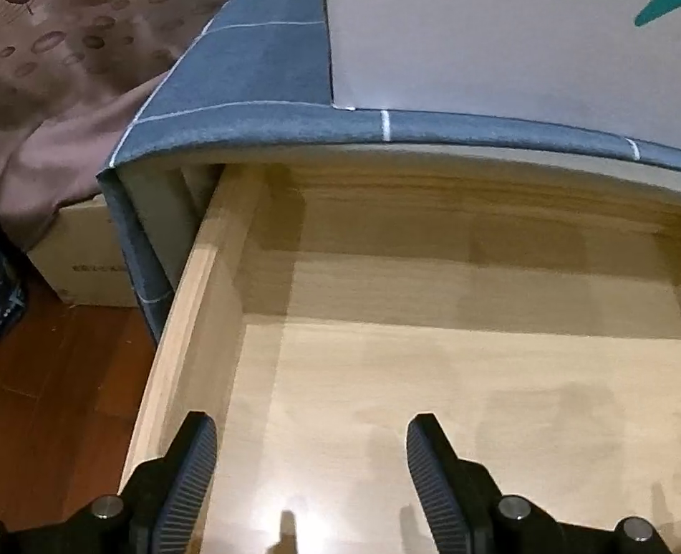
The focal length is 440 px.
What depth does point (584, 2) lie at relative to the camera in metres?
0.134

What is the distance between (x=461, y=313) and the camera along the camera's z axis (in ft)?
0.943

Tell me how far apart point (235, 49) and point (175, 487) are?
0.818 feet

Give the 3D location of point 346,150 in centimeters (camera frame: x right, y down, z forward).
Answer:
(0.3, -5.3, 18.0)

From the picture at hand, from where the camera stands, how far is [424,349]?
272mm

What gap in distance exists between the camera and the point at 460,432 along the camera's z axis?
239 mm

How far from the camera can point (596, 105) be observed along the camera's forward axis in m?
0.173

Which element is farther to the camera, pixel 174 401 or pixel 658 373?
pixel 658 373

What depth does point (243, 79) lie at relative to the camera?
214mm

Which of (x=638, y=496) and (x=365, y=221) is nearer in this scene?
(x=638, y=496)

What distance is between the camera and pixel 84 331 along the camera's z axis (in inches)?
25.10

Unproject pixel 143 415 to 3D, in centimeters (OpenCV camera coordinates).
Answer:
(-8.5, 5.9, 17.0)

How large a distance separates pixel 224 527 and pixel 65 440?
48.2 centimetres

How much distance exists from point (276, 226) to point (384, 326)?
0.378 feet

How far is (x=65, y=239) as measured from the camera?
531mm

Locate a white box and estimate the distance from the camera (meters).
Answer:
(553, 22), 0.145 meters

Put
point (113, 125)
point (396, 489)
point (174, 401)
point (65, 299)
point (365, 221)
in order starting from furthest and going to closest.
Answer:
point (65, 299), point (113, 125), point (365, 221), point (396, 489), point (174, 401)

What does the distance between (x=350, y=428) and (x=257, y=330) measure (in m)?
0.088
